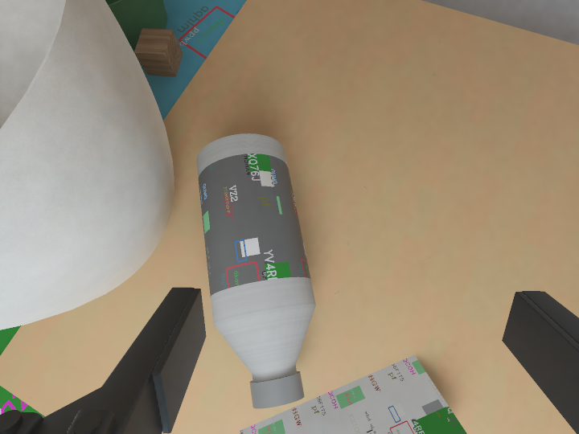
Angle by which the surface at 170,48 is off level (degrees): 89 deg
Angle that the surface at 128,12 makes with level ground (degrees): 86 deg
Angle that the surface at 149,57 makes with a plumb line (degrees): 1 deg
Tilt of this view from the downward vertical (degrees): 19 deg
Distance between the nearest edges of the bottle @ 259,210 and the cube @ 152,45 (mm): 121 mm
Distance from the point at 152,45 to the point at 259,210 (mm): 202 mm
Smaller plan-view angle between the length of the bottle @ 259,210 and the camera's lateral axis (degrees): 80 deg
